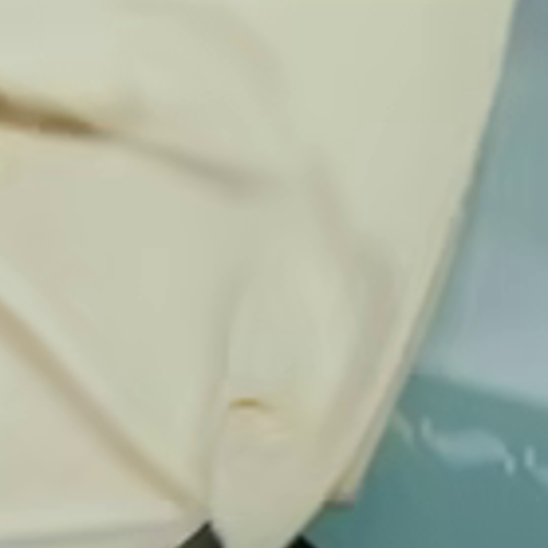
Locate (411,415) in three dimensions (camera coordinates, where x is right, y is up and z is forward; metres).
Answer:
(0.045, -0.047, 0.296)

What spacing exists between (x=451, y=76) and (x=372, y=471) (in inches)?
5.05

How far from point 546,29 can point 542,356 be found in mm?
93

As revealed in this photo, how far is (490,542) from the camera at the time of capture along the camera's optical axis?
286mm

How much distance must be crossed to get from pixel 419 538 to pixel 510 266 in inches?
3.73

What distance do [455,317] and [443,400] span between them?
27 mm

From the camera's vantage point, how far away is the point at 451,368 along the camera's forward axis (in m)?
0.289

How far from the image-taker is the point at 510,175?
0.891 ft

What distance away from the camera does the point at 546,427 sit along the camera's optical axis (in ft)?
0.905

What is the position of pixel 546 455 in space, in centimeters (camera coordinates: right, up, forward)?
(8.3, -5.6, 27.7)

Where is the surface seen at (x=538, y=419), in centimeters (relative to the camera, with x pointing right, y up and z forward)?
(8.1, -4.5, 27.7)

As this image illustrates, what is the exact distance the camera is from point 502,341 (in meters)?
0.279

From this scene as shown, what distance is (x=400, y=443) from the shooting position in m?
0.298

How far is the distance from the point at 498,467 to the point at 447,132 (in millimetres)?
105

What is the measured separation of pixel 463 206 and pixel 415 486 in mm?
92

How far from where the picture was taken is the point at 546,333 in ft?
0.894

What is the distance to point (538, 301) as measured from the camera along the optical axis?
0.272m

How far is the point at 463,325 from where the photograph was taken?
11.21 inches
